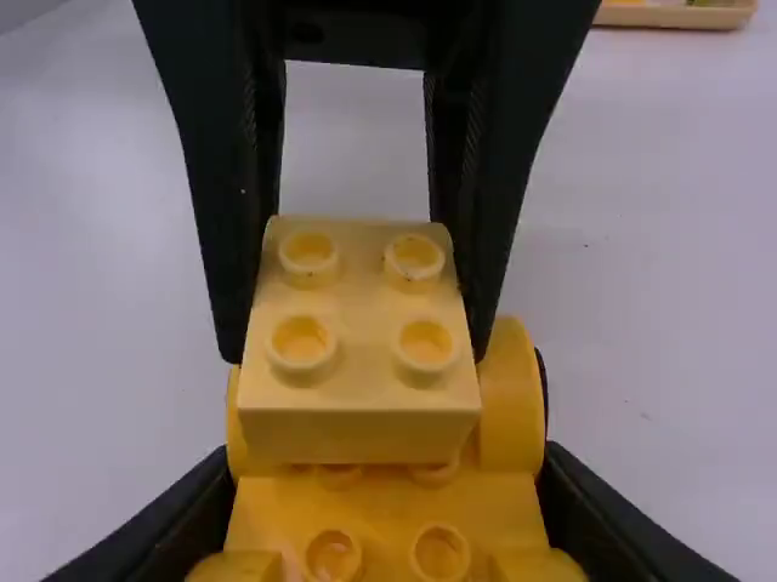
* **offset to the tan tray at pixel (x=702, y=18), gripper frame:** Right: 21.3 cm / up: 10.3 cm / forward: 30.6 cm
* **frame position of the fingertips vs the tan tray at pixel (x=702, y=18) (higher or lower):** Lower
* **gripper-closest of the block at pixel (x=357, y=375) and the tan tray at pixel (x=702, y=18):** The block
